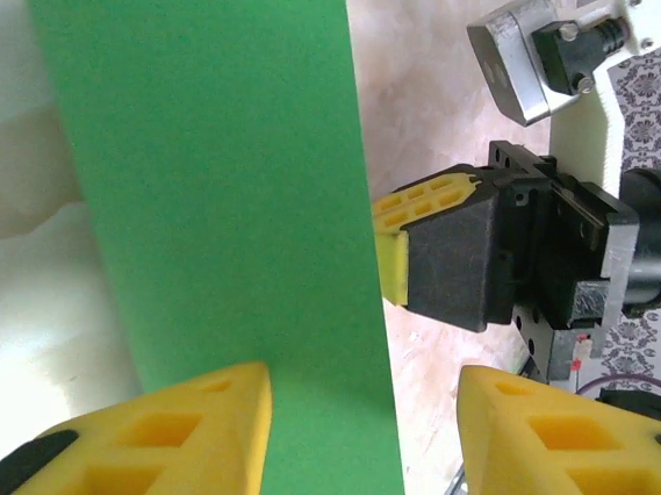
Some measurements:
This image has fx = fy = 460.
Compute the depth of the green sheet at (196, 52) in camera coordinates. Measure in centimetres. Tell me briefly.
Roughly 8.2 centimetres.
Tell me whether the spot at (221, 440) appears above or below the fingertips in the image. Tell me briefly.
In the image, the spot at (221, 440) is below the fingertips.
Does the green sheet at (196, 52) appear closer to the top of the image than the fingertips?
Yes.
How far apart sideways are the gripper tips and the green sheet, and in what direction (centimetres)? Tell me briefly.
Looks like 3.1 centimetres to the left.
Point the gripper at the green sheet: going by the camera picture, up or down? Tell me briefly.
Up, in its own frame.
